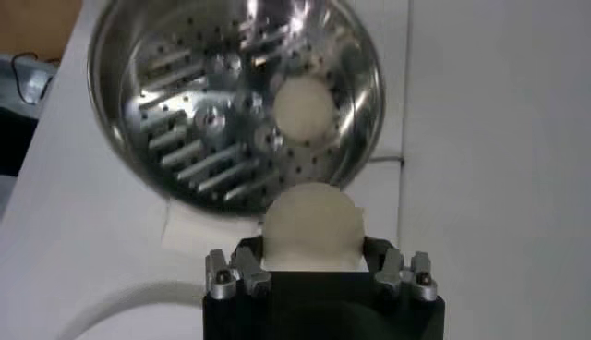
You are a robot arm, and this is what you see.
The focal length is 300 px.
extra depth of the steamer near (148, 54) over the surface at (103, 81) = 0.070 metres
extra depth of the surface at (179, 103) over the surface at (280, 251) = 0.140 metres
extra depth of the surface at (527, 195) over the surface at (271, 93) = 0.205 metres
the surface at (436, 54) z-depth = 0.599 metres
the surface at (436, 176) camera depth = 0.550 metres
